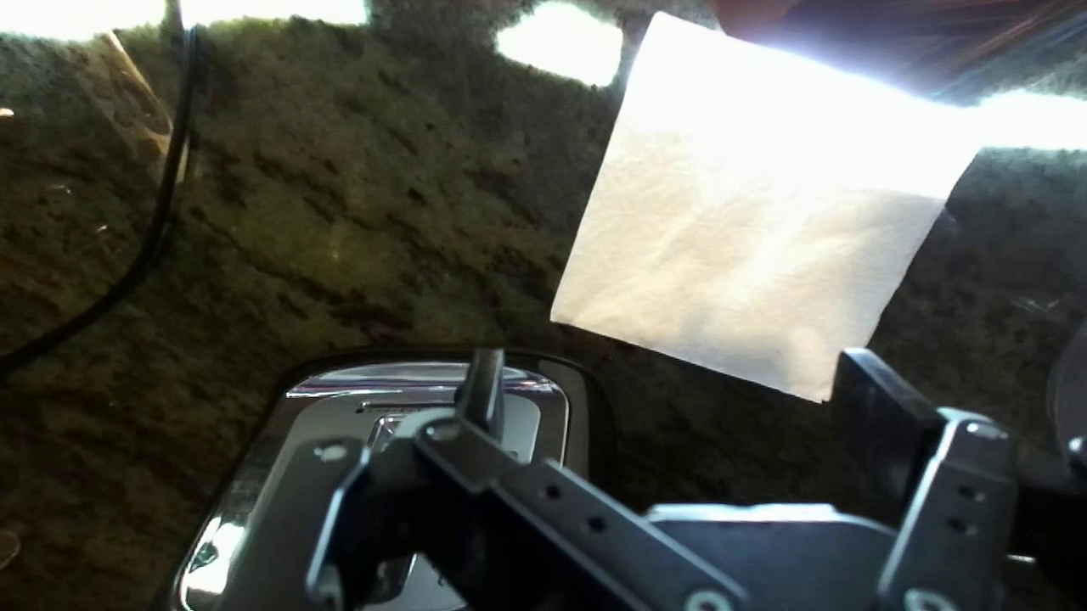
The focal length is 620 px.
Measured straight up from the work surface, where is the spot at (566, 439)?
roughly 7.7 cm

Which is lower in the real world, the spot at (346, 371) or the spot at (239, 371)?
the spot at (239, 371)

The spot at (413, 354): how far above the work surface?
roughly 2.9 cm

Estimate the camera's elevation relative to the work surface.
roughly 29.4 cm

